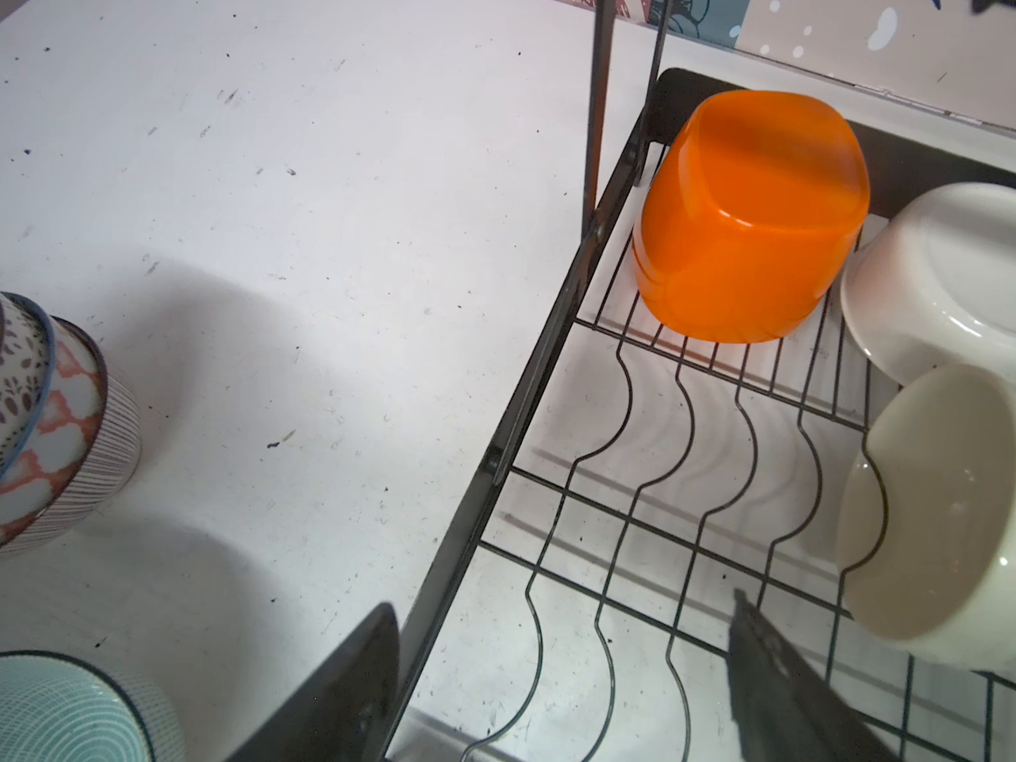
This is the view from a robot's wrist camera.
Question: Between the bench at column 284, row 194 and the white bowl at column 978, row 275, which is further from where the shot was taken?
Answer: That would be the bench.

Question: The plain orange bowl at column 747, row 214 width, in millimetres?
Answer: Close to 101 millimetres.

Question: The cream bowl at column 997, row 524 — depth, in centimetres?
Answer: That's 14.2 centimetres.

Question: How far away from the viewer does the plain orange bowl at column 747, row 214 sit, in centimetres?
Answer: 19.5 centimetres, roughly.

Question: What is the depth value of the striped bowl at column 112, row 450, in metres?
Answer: The camera is 0.208 metres from the striped bowl at column 112, row 450.

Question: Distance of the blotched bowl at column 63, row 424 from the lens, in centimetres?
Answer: Looks like 18.4 centimetres.

